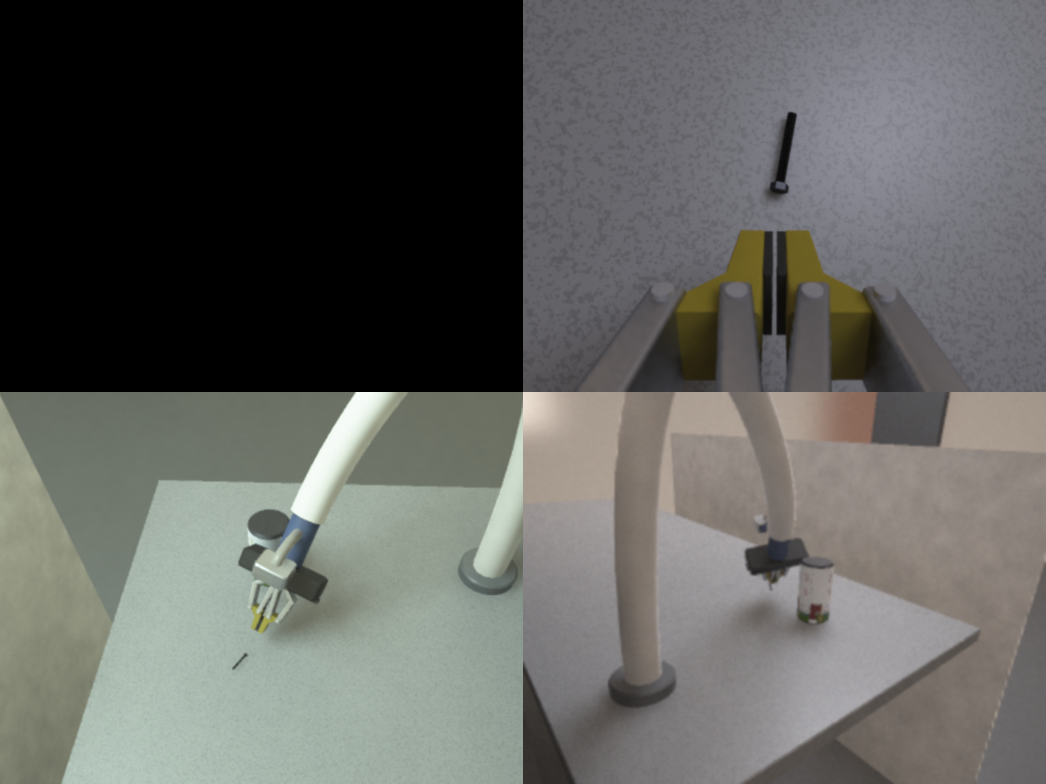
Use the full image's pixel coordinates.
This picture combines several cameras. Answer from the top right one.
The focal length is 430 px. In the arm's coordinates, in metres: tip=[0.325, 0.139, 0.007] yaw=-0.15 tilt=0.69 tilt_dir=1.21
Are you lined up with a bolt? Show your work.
Bolt: pixel (784, 156)
Where the gripper would land if it went straight down: (757, 269)
Offset right in the image ≈ 0.010 m
Offset up in the image ≈ 0.042 m
Image right, in the arm's axes = (cos(yaw), sin(yaw)) = (cos(-0.15), sin(-0.15)) = (0.989, -0.149)
Image up, in the arm's axes = (-sin(yaw), cos(yaw)) = (0.149, 0.989)
Move = offset right × image right + offset up × image up = 0.010 × (0.989, -0.149) + 0.042 × (0.149, 0.989) = (0.016, 0.040) m
New position = tip + move = (0.325, 0.139) + (0.016, 0.040) = (0.341, 0.179) m
Length of the move = √(0.016² + 0.040²) = 0.043 m
Lined up (within 0.02 m)? 0.043 ≥ 0.02, so no
